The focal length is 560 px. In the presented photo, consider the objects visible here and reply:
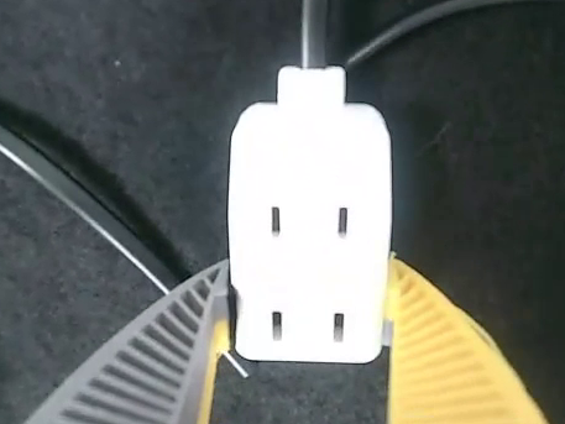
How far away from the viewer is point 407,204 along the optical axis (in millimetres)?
119

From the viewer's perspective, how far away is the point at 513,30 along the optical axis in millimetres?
107

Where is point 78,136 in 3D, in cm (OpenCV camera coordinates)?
(-4.3, -1.6, 11.9)

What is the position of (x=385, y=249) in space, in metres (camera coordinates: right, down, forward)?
(0.018, 0.007, 0.100)

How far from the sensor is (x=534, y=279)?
0.12 metres

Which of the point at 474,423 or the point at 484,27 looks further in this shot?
the point at 484,27

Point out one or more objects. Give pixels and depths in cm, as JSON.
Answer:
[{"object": "white outlet socket", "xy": [310, 233], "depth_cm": 9.9}]

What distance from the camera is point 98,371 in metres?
0.09

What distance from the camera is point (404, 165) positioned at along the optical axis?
0.12 m

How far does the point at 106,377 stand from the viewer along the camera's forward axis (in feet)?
0.29

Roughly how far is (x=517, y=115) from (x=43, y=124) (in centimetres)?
9.7

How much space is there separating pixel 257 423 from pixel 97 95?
0.279 ft

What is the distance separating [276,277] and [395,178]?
0.04 m

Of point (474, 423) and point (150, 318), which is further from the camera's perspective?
point (150, 318)

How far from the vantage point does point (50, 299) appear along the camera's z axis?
13.1 centimetres

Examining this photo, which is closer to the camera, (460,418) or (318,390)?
(460,418)

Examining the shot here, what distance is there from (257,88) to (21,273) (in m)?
0.07

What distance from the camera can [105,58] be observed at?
4.47 inches
